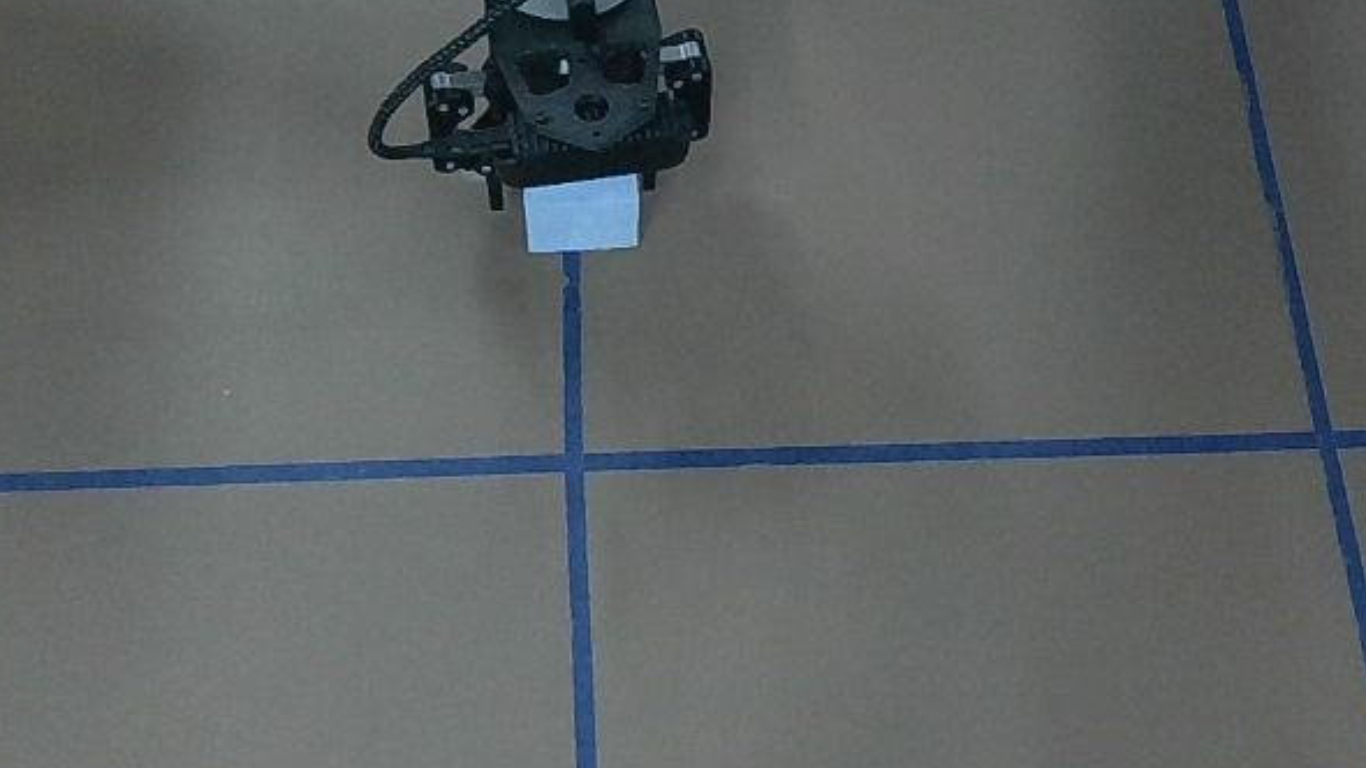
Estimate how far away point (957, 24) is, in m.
0.960
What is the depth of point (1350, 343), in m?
0.883
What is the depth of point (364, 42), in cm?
93.2
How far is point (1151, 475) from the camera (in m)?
0.846
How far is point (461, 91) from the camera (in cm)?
78.2
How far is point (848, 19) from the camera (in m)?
0.957
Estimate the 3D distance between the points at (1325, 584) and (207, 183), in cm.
63.6
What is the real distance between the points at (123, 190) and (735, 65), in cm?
35.2
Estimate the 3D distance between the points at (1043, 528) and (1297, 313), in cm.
19.9
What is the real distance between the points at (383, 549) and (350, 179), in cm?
21.1
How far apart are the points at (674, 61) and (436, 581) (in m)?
0.288
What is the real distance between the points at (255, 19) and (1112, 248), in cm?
51.0
